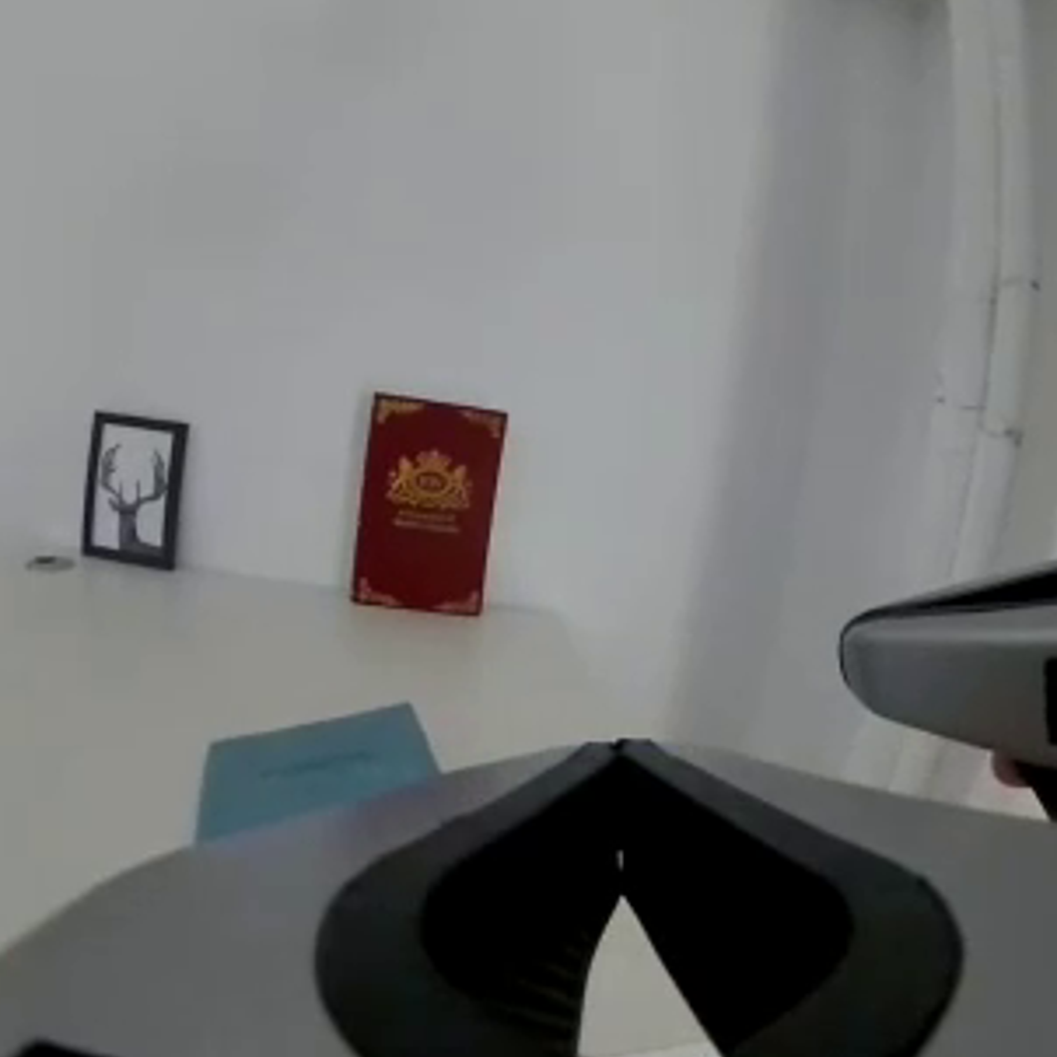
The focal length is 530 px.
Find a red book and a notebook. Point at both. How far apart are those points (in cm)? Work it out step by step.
Red book: pixel (428, 505), depth ≈ 65.0 cm
Notebook: pixel (316, 768), depth ≈ 29.5 cm
Gap in the image plane ≈ 15.5 cm
Depth gap = 65.0 - 29.5 = 35.5 cm
Total distance = √(gap in the image plane² + depth gap²) = √(15.5² + 35.5²) = 38.7 cm
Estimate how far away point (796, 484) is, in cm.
80.8
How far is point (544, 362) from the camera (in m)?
0.710
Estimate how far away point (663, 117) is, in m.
0.715
